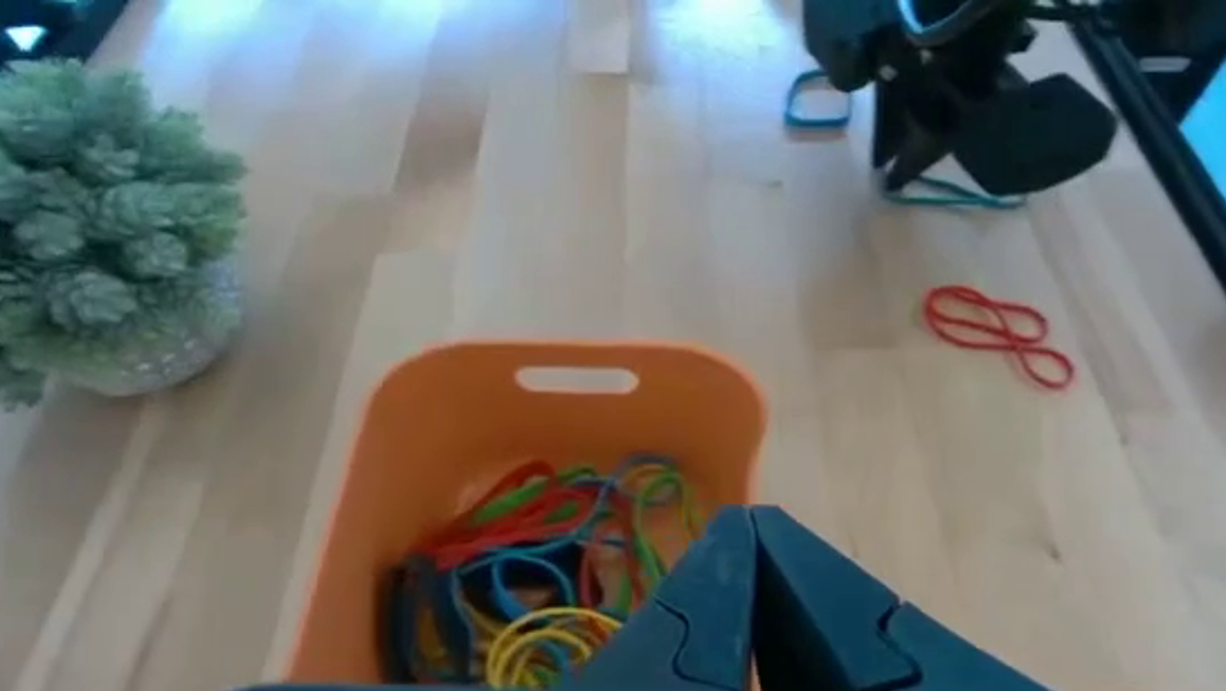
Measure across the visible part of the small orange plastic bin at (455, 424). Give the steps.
True span ~ 15.0 cm
Opposite edges: (323, 555), (726, 360)
Apparent span = sqrt((726 - 323)**2 + (555 - 360)**2) = 448 px
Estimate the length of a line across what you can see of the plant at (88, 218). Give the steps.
True span ~ 11.5 cm
Opposite edges: (88, 73), (88, 365)
Apparent span = 365 - 73 = 292 px
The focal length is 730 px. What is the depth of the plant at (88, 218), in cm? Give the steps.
Depth = focal length * true span / apparent span = 730 * 11.5 / 292 = 28.8 cm
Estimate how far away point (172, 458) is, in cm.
33.5
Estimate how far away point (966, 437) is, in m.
0.34
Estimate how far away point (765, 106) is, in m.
0.48
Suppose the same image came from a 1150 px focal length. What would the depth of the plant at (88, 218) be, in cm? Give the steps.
Depth = focal length * true span / apparent span = 1150 * 11.5 / 292 = 45.3 cm
